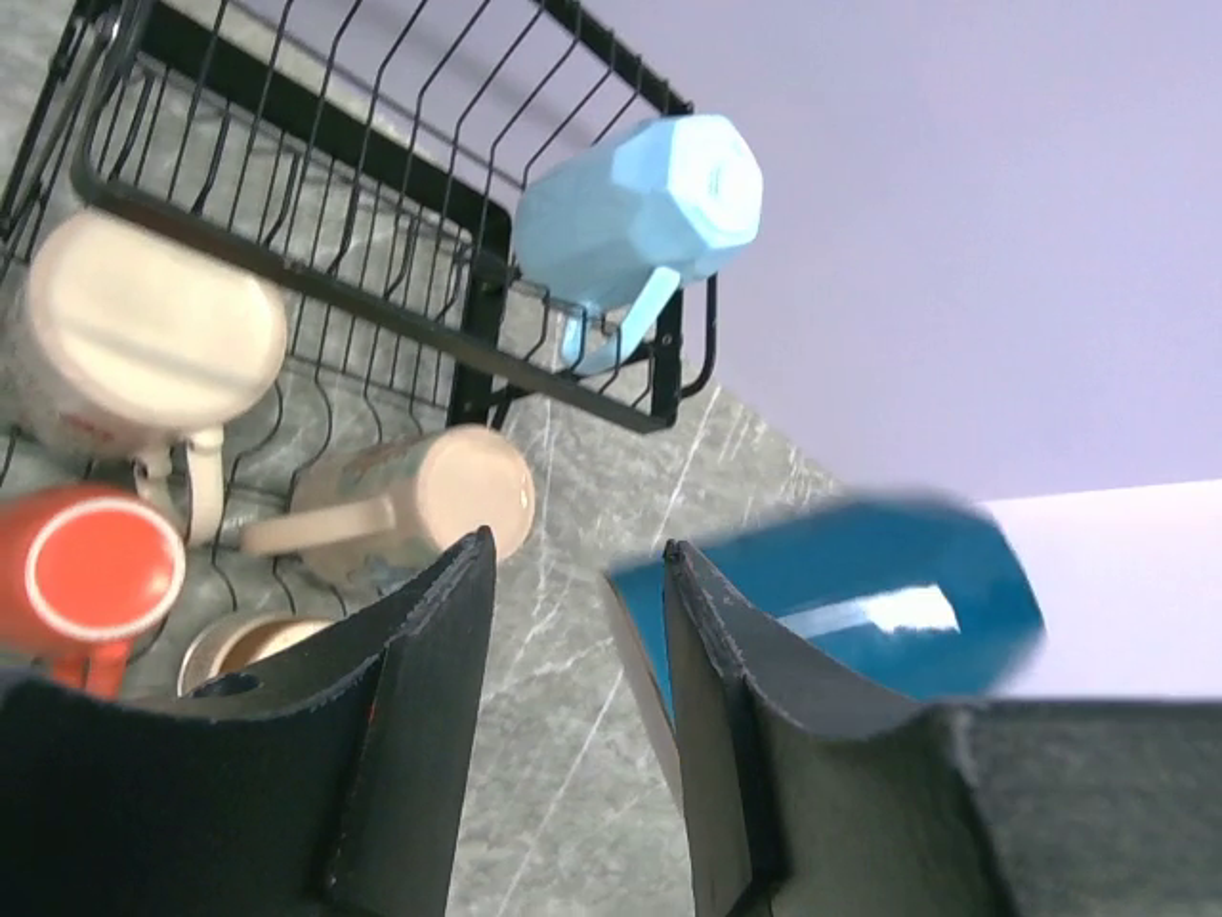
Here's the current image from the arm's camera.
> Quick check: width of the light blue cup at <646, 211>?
roughly 76 millimetres
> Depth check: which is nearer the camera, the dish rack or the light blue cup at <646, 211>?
Closer: the light blue cup
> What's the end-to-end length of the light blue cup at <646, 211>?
It's about 116 millimetres long.
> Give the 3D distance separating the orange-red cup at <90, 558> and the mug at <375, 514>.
About 124 millimetres apart.
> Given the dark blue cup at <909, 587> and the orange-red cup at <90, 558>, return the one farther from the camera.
I think the orange-red cup.
